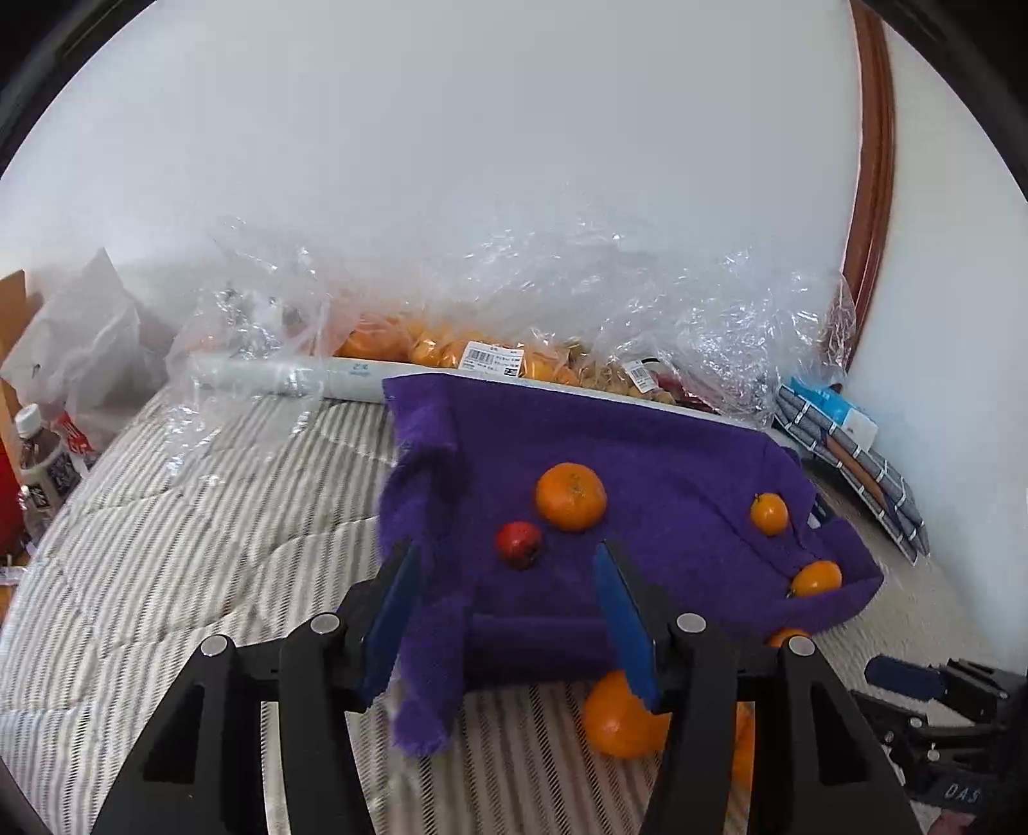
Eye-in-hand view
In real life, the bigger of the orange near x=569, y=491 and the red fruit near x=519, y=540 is the orange.
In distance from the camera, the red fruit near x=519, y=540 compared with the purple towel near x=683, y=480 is closer.
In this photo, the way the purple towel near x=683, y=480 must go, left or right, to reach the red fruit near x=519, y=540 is left.
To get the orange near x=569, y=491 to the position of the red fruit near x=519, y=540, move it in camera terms 28 millimetres to the left, 21 millimetres down and 26 millimetres back.
